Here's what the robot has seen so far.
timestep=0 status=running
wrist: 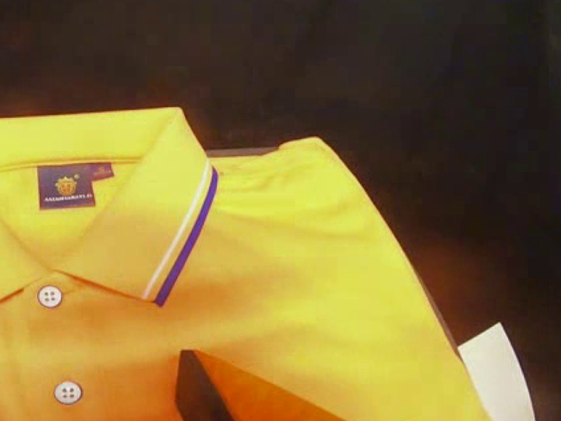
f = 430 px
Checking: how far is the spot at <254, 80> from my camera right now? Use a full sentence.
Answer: The z-distance from the camera to the spot at <254, 80> is 71.1 centimeters.
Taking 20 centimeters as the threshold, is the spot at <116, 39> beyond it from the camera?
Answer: Yes
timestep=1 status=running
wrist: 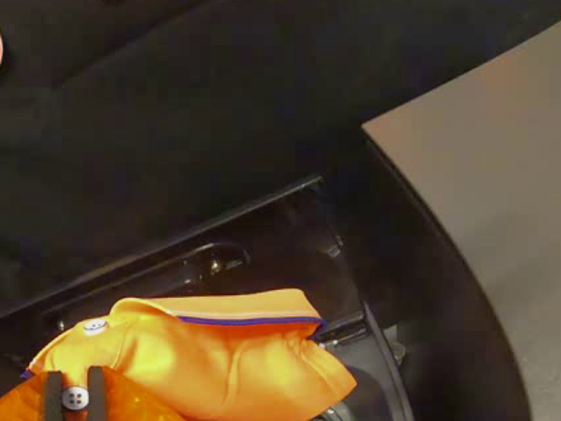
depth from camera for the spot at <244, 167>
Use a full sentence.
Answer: The distance between the lens and the spot at <244, 167> is 74.7 centimeters.
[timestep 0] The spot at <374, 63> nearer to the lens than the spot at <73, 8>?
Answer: No
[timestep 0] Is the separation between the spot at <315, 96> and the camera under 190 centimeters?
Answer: Yes
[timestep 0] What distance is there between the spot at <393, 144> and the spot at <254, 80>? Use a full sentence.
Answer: The straight-line distance between the spot at <393, 144> and the spot at <254, 80> is 48.2 centimeters.
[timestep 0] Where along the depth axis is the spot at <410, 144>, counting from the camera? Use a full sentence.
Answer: Measured from the camera, the spot at <410, 144> is 109.3 centimeters away.
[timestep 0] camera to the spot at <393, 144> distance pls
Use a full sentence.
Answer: As far as I can tell, the spot at <393, 144> is 104.9 centimeters from the camera.
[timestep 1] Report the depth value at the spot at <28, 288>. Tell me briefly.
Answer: The depth of the spot at <28, 288> is 78.2 centimeters.
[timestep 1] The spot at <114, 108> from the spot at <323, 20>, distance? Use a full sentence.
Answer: distance from the spot at <114, 108> to the spot at <323, 20> is roughly 37.6 centimeters
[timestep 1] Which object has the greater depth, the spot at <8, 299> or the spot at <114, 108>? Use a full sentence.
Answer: Checking the spot at <8, 299> against the spot at <114, 108>, the farther from the camera turns out to be the spot at <8, 299>.
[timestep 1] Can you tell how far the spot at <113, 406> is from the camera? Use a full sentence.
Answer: The z-distance from the camera to the spot at <113, 406> is 10.6 centimeters.
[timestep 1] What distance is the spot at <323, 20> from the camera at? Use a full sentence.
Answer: As far as I can tell, the spot at <323, 20> is 62.0 centimeters from the camera.
